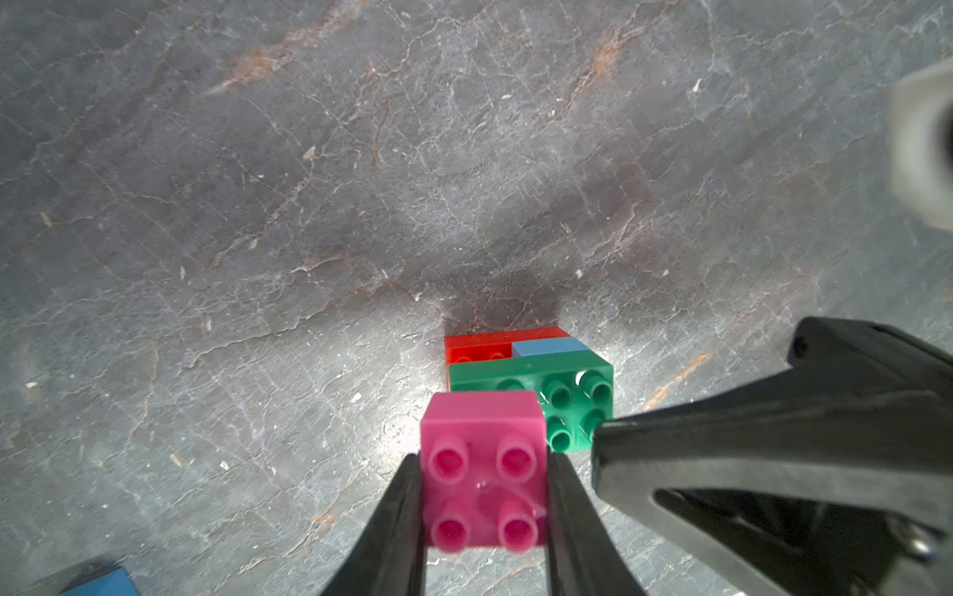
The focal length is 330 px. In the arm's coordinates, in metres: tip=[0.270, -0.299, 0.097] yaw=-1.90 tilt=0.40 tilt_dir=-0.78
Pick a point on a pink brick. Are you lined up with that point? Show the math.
Pink brick: pixel (483, 473)
Going straight down, the gripper lands at: (481, 478)
Error right in the image ≈ -0.001 m
Error up in the image ≈ 0.010 m
Image right, in the arm's axes = (cos(yaw), sin(yaw)) = (cos(-1.90), sin(-1.90)) = (-0.323, -0.946)
Image up, in the arm's axes = (-sin(yaw), cos(yaw)) = (0.946, -0.323)
Move = error right × image right + error up × image up = -0.001 × (-0.323, -0.946) + 0.010 × (0.946, -0.323) = (0.010, -0.002) m
New position = tip + move = (0.270, -0.299) + (0.010, -0.002) = (0.280, -0.301) m
Distance to move = √(0.010² + (-0.002)²) = 0.010 m
Lined up (within 0.02 m)? 0.010 < 0.02, so yes
